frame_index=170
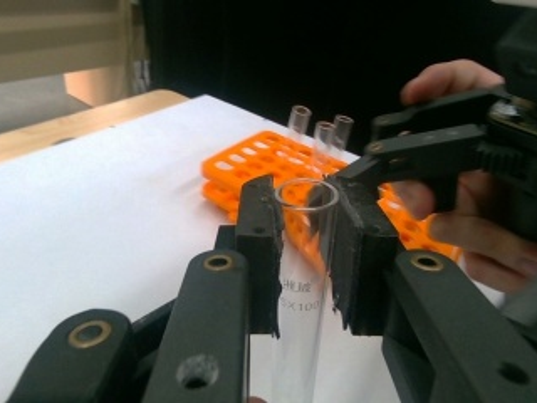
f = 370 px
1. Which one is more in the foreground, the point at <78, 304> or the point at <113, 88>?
The point at <78, 304>
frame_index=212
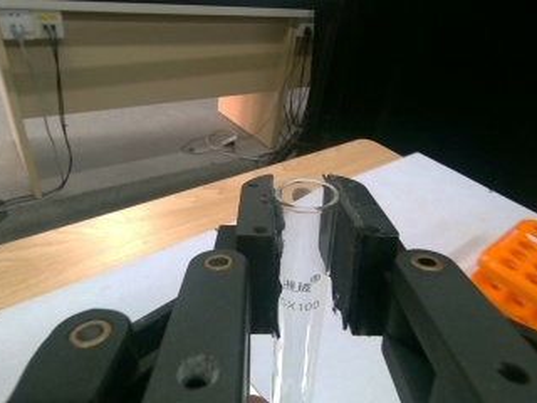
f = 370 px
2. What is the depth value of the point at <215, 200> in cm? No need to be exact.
46 cm
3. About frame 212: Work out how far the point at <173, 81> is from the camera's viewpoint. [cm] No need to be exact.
154 cm
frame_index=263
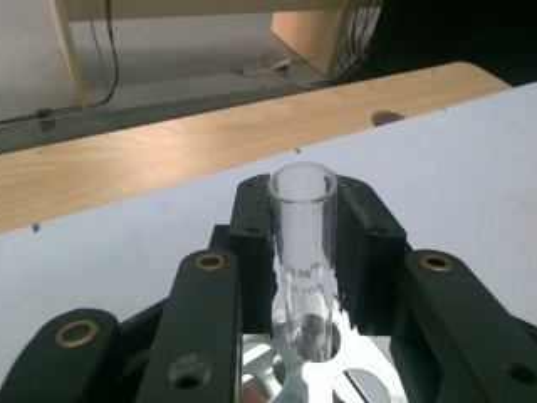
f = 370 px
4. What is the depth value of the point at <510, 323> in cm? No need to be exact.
6 cm
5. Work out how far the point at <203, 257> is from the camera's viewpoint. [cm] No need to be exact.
7 cm
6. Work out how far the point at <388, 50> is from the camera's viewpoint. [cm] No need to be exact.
136 cm
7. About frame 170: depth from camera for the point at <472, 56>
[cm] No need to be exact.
89 cm
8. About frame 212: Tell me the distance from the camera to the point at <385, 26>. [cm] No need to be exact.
130 cm
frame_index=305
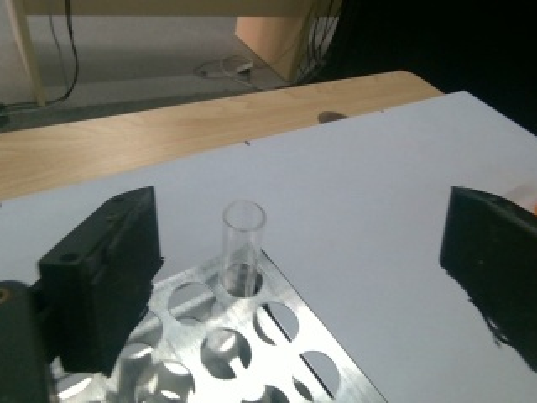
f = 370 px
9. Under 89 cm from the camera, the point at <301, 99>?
Yes
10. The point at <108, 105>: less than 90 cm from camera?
No
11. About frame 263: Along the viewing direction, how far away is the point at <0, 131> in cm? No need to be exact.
127 cm
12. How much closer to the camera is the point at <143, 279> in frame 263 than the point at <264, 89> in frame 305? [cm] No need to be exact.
161 cm
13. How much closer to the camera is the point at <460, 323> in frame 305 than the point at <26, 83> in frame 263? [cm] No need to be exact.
126 cm
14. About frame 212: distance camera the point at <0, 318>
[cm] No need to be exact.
27 cm
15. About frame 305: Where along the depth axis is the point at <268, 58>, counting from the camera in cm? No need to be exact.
199 cm
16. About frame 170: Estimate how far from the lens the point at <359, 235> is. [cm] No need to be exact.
8 cm
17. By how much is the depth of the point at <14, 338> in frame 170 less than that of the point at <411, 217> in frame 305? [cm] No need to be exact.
8 cm
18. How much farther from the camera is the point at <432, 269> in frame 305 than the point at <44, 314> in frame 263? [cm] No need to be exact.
10 cm
